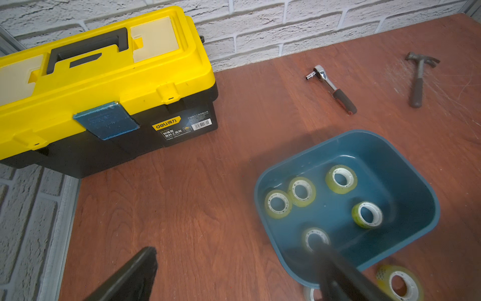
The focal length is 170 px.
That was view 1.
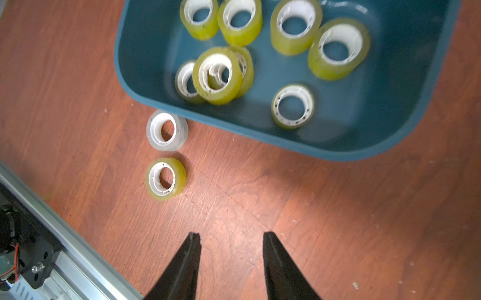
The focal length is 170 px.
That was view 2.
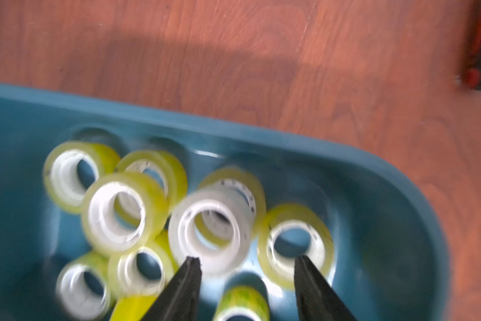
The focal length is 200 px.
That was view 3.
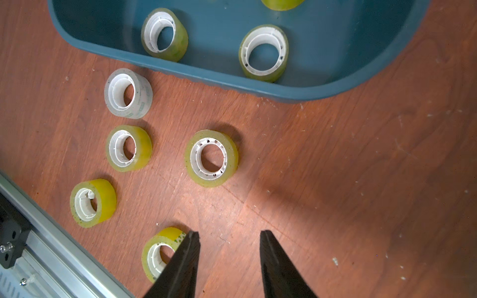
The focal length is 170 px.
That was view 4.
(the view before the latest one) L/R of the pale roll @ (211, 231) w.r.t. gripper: left
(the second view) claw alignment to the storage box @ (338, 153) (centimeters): right by 7; up by 4
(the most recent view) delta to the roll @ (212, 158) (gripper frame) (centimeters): left by 2; up by 1; forward by 8
